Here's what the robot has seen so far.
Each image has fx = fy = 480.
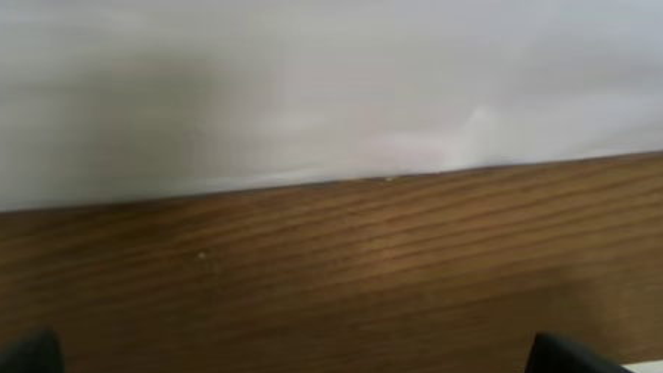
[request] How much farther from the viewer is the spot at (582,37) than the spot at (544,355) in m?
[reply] 0.134
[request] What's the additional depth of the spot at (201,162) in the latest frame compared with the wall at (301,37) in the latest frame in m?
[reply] 0.057
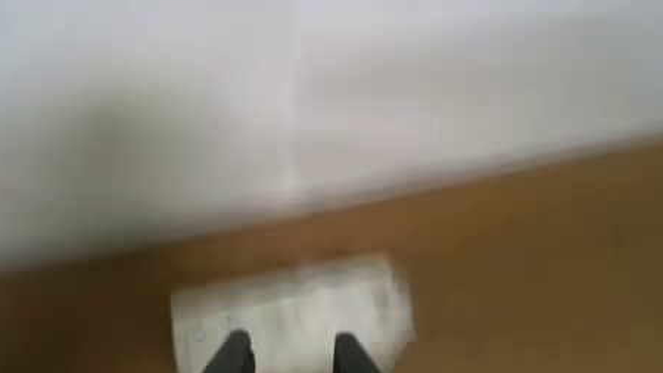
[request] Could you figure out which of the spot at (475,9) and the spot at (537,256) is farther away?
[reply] spot at (537,256)
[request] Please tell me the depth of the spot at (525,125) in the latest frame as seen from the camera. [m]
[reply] 0.563
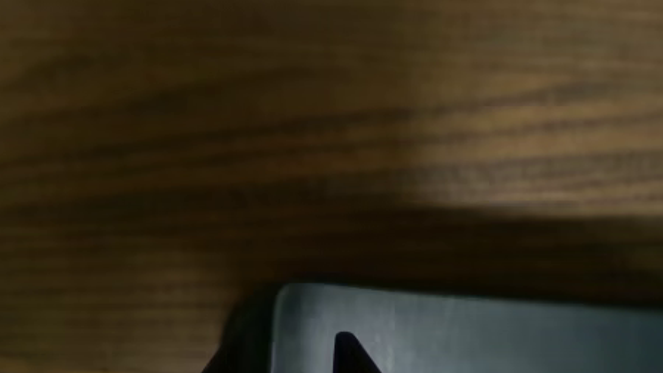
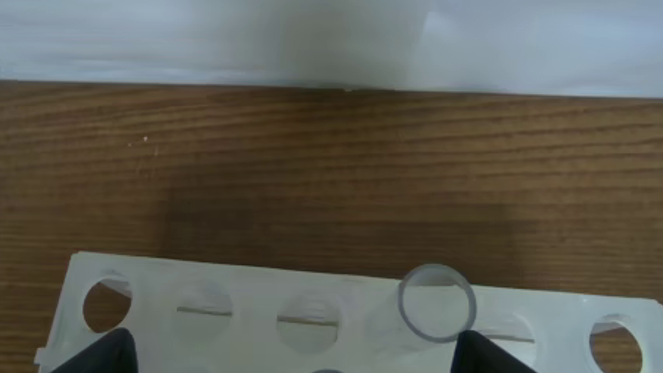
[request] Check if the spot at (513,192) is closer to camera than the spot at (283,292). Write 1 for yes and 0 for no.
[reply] 0
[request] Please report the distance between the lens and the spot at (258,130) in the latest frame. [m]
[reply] 0.270
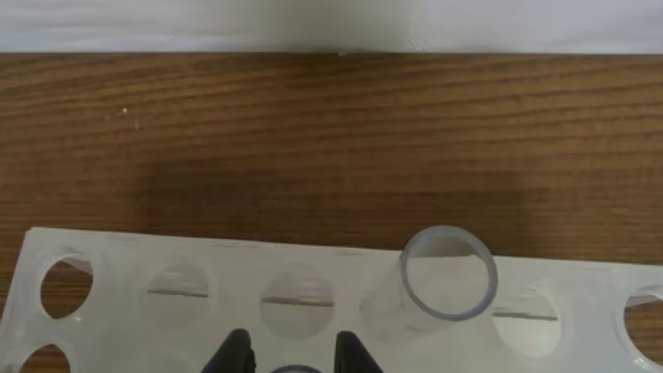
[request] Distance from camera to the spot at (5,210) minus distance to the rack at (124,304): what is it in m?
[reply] 0.100
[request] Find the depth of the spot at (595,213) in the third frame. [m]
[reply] 0.175
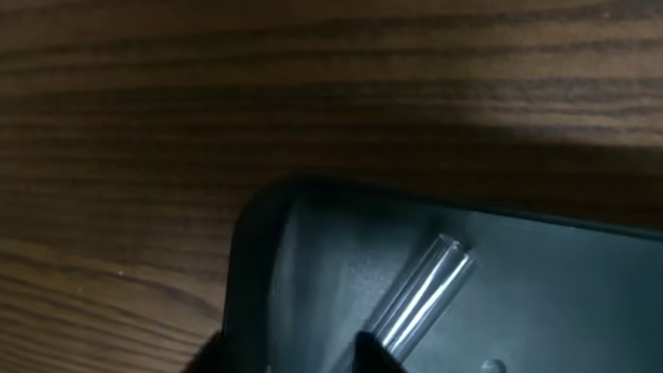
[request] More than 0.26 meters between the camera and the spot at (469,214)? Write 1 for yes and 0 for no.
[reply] 0
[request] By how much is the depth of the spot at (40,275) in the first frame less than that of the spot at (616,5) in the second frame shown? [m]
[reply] 0.200
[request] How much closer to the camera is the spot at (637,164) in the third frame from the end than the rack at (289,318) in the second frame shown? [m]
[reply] 0.128
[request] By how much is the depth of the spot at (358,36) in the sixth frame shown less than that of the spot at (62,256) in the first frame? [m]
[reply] 0.076
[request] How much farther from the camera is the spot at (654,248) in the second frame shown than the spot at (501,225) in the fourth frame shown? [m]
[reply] 0.289
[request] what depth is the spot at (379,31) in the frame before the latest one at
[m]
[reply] 0.246
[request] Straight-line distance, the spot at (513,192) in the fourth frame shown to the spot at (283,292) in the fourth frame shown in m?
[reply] 0.162
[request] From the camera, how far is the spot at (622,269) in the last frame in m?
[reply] 0.168
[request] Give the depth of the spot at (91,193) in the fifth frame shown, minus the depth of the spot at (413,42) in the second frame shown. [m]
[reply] -0.172
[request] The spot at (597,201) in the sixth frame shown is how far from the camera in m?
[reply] 0.169
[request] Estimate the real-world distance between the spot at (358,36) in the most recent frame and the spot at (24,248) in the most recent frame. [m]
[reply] 0.157
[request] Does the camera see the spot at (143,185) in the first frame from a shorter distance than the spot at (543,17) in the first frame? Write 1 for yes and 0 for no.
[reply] 0
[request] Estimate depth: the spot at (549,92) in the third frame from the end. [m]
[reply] 0.284
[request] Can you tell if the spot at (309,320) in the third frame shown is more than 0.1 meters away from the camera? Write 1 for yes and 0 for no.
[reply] 1
